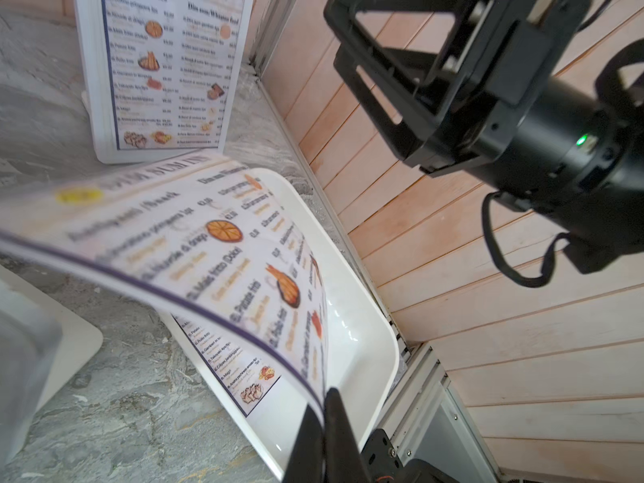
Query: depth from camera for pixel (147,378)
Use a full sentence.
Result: The depth at pixel (147,378) is 28.3 cm.
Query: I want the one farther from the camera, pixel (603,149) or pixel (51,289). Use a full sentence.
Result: Comparing pixel (603,149) with pixel (51,289), the object at greater depth is pixel (51,289).
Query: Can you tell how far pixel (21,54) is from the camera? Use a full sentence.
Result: The distance from the camera to pixel (21,54) is 33.9 cm.
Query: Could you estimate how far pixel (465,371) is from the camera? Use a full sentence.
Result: By my estimate, pixel (465,371) is 53.0 cm from the camera.
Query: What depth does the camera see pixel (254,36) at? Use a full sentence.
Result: The depth of pixel (254,36) is 59.1 cm.
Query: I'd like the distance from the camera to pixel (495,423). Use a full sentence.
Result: The camera sees pixel (495,423) at a depth of 52.0 cm.
